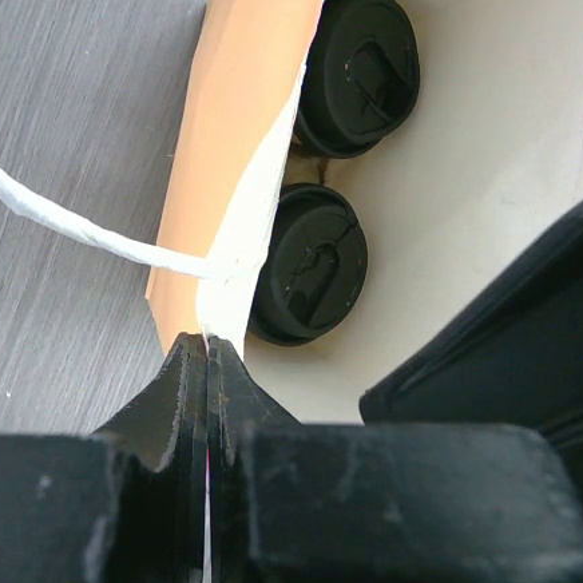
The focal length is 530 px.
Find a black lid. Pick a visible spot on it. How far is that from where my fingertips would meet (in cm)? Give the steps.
Where the fingertips would meet: pixel (204, 345), depth ≈ 14.9 cm
Black lid: pixel (314, 270), depth ≈ 27.5 cm
Forward = object depth - fingertip depth = 27.5 - 14.9 = 12.6 cm
Right of the fingertips ≈ 5.5 cm
Down from the fingertips ≈ -2.4 cm
Distance = √(forward² + right² + down²) = √(12.6² + 5.5² + (-2.4)²) = 14.0 cm
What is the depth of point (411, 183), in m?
0.275
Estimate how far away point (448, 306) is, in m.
0.243
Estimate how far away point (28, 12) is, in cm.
33.1
